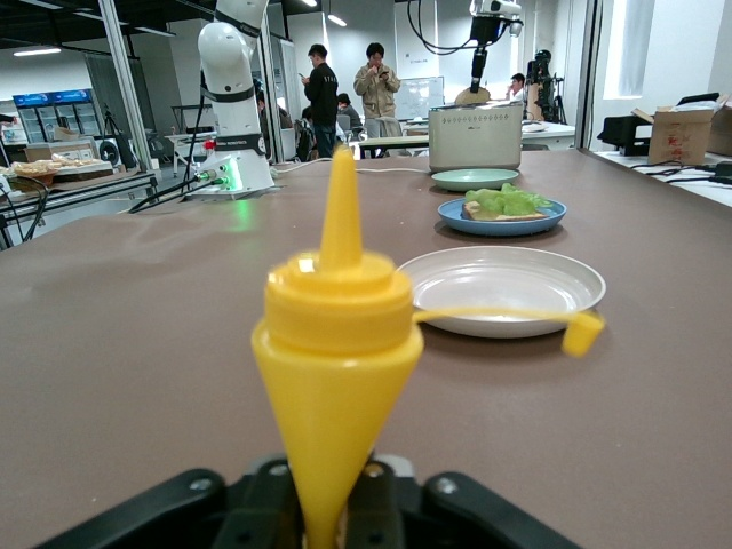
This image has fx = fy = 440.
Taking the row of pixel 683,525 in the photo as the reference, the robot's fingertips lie above it.
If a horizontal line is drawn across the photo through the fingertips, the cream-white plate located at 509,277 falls above it.
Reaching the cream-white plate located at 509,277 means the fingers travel 165 mm to the right, 22 mm up and 316 mm forward.
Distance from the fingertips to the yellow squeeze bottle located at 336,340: 80 mm.
